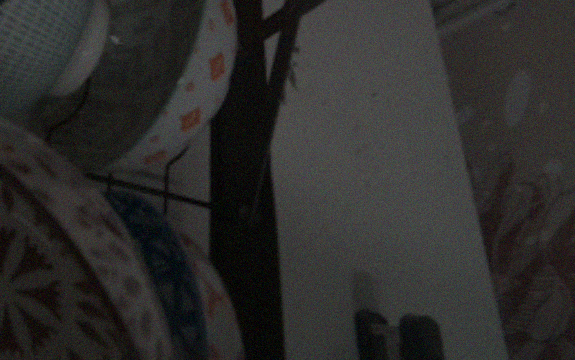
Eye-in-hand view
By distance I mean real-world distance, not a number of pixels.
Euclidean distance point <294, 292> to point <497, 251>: 37.4 centimetres
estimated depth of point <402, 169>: 51.7 centimetres
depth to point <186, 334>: 14.7 centimetres
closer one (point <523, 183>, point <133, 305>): point <133, 305>
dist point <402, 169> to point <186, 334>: 39.5 centimetres
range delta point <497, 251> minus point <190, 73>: 48.4 centimetres
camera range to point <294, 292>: 36.4 centimetres
